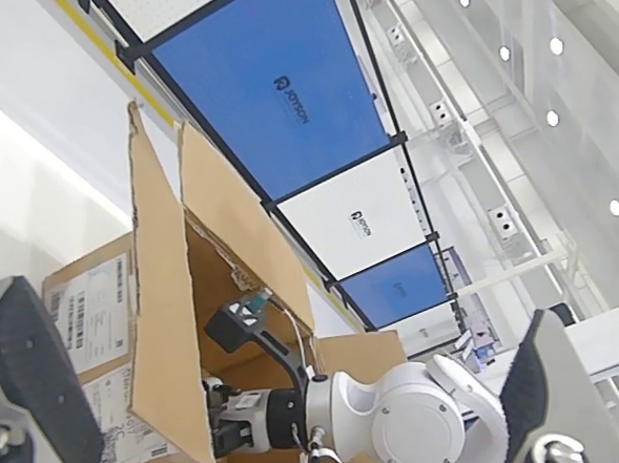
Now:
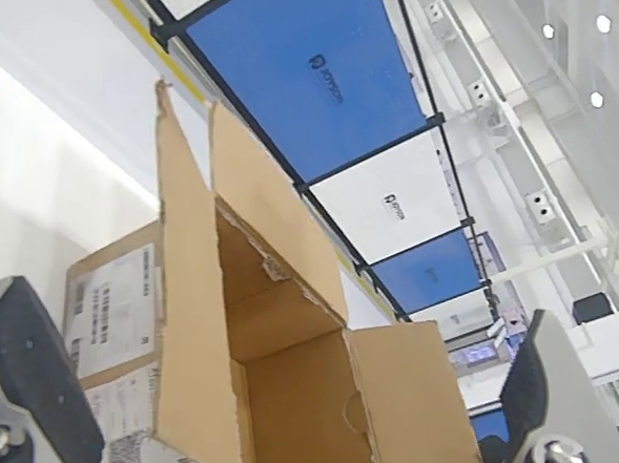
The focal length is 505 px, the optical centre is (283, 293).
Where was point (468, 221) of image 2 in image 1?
[433, 235]
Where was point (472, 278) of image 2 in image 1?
[439, 292]
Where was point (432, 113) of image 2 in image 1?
[395, 133]
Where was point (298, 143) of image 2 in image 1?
[265, 162]
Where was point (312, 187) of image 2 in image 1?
[280, 205]
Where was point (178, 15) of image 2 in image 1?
[143, 37]
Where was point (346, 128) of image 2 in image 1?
[312, 147]
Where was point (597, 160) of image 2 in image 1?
[554, 176]
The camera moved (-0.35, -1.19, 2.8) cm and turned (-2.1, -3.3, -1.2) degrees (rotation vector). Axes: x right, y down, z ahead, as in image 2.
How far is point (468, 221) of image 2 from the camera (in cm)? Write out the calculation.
In image 1: (433, 235)
Lens distortion: small
With the camera's turn undone = (433, 235) rotated by (2.1, 3.3, 1.2) degrees = (467, 218)
Shift in y = 218 - 221 = -3 px, too small to triangulate
Estimated depth: about 400.4 cm
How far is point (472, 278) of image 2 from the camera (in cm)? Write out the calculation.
In image 1: (439, 292)
Lens distortion: small
With the camera's turn undone = (439, 292) rotated by (2.1, 3.3, 1.2) degrees = (472, 277)
Shift in y = 277 - 278 = -1 px, too small to triangulate
Estimated depth: about 467.7 cm
